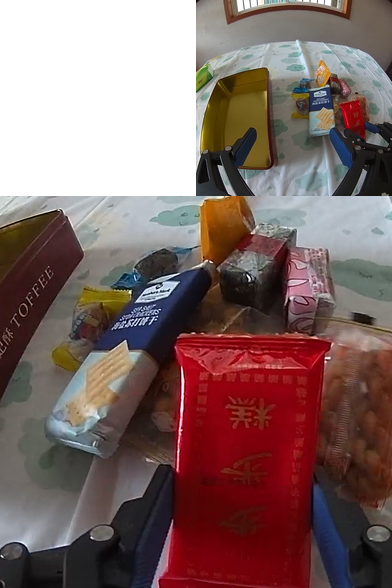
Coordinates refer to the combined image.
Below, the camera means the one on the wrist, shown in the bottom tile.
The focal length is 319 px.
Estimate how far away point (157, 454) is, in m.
0.14
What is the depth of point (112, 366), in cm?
13.8
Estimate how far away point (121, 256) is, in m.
0.24
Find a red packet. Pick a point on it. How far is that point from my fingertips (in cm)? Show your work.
Where the fingertips would meet: at (241, 475), depth ~ 12.9 cm
Red packet: at (248, 444), depth ~ 11.1 cm
Forward = object depth - fingertip depth = 11.1 - 12.9 = -1.8 cm
Right of the fingertips ~ 0.2 cm
Down from the fingertips ~ -1.6 cm
Total distance = sqrt(forward**2 + right**2 + down**2) = sqrt((-1.8)**2 + 0.2**2 + (-1.6)**2) = 2.4 cm
